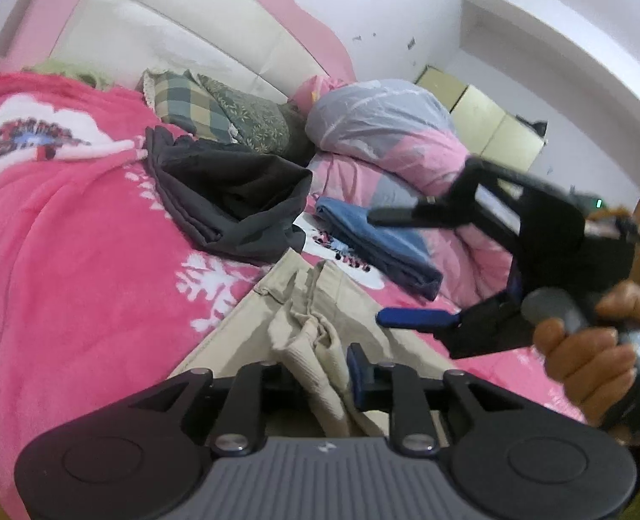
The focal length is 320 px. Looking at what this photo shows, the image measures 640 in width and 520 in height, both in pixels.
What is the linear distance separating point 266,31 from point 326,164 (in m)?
0.518

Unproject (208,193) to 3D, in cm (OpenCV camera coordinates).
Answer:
(-11.0, -6.6, 29.4)

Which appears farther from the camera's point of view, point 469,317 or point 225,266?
point 225,266

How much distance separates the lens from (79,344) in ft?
0.360

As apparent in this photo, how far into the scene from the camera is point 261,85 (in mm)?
942

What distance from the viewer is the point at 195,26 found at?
606 millimetres

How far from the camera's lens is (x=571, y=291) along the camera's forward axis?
0.160 meters

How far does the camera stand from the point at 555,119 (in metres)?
2.038

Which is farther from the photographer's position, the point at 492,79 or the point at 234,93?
the point at 492,79

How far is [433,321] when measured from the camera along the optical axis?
0.710 ft

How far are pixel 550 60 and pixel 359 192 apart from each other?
2783mm

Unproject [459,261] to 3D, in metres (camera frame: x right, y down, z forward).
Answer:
(0.350, 0.001, 0.742)

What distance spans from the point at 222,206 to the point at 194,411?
24.2cm

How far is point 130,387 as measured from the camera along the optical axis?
0.363 ft

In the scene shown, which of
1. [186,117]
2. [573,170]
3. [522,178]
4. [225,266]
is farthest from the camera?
[573,170]

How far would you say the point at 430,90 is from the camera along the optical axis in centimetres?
209.2

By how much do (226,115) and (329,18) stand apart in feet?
2.713

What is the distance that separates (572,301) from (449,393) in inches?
5.69

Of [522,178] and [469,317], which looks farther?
[469,317]

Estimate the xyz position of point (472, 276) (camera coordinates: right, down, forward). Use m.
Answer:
(0.395, 0.041, 0.751)

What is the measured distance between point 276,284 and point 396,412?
0.510ft

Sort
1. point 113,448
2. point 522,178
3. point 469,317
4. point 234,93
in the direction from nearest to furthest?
point 113,448 → point 522,178 → point 469,317 → point 234,93

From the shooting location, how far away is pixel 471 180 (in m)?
0.161
